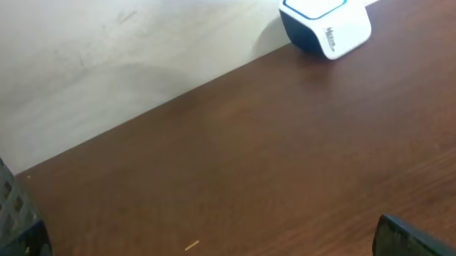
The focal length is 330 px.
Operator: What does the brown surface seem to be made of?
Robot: Wood or wood-look laminate
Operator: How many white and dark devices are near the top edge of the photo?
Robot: Just one
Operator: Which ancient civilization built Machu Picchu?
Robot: Machu Picchu was built by the Inca in the 15th century.
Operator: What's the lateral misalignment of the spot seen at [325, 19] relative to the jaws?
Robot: Just about 158 millimeters right.
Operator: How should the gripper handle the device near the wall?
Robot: Grip it gently by its sides and lift it without dropping it or scraping its casing.
